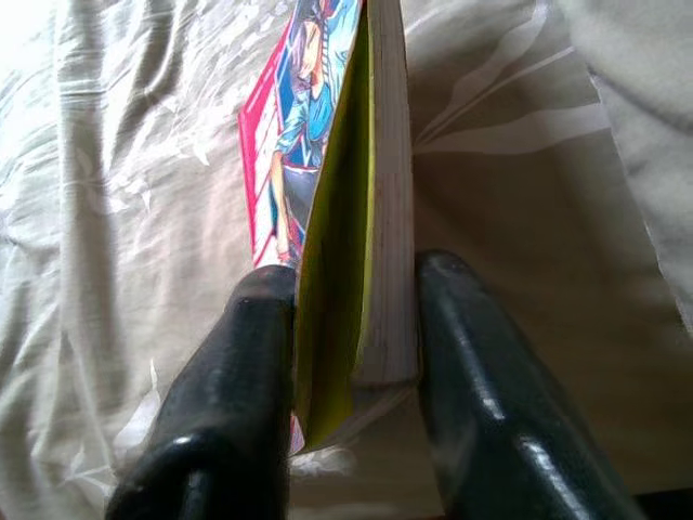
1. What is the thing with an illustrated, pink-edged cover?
A paperback book.
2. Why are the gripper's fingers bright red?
They aren't red; they're black.
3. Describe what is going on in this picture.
Two shiny black gripper fingers are on either side of a thick paperback with a colorful illustrated cover and a yellow-green inside cover. The book stands on edge over rumpled, pale fabric with a faint leafy pattern. Bright light comes in from the upper left, leaving the right side in shadow.
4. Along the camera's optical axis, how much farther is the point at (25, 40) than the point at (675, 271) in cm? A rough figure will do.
roughly 36 cm
